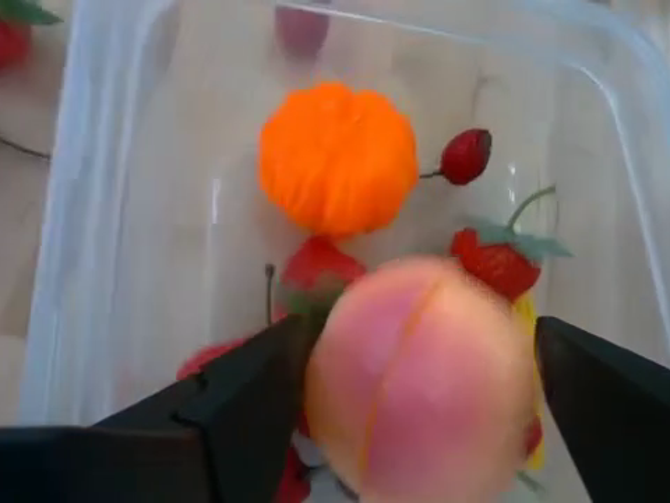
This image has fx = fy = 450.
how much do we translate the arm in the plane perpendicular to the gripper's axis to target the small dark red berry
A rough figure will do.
Right: 2 cm, up: 3 cm
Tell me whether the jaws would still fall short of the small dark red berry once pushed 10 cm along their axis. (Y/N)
N
